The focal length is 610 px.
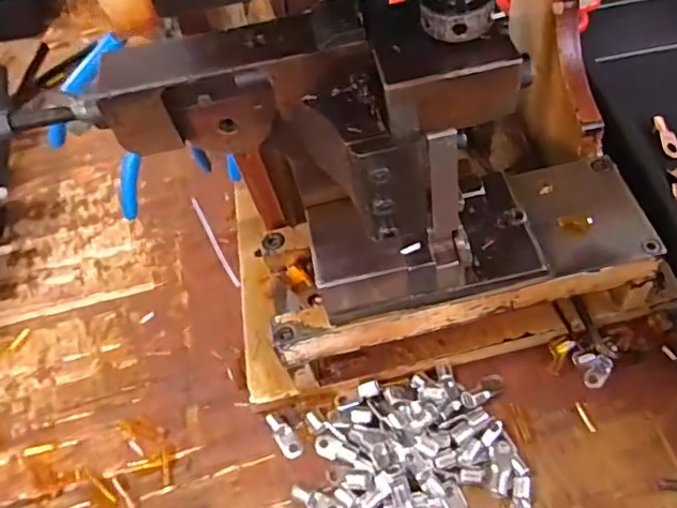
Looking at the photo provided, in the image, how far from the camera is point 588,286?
0.358m

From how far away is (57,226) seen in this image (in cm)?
55.8

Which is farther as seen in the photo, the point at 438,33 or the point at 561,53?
the point at 561,53

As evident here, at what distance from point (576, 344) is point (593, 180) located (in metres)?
0.109

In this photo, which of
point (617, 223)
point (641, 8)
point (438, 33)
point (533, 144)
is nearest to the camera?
point (438, 33)

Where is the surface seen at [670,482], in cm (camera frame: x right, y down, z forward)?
(19.4, 13.4, 34.8)

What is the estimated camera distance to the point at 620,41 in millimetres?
718

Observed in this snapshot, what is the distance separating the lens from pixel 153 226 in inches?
21.20

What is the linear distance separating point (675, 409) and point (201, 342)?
0.325 metres

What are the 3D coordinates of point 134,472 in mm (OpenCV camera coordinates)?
(-130, 140, 417)

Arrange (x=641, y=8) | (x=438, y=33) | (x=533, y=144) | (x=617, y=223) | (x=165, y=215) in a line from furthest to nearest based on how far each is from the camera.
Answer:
(x=641, y=8) > (x=165, y=215) > (x=533, y=144) > (x=617, y=223) > (x=438, y=33)

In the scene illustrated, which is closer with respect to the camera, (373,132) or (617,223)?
(373,132)

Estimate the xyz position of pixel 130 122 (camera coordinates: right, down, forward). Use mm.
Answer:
(-87, -56, 263)

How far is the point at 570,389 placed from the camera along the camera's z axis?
0.393 metres

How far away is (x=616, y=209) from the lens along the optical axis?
0.367 metres

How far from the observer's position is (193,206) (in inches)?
21.52

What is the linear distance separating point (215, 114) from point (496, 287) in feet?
0.602

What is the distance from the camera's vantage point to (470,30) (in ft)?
0.732

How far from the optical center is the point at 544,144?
0.470m

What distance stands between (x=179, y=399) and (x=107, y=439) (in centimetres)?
5.1

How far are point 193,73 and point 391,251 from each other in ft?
0.461

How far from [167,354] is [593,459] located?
301 mm

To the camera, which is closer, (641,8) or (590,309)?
(590,309)
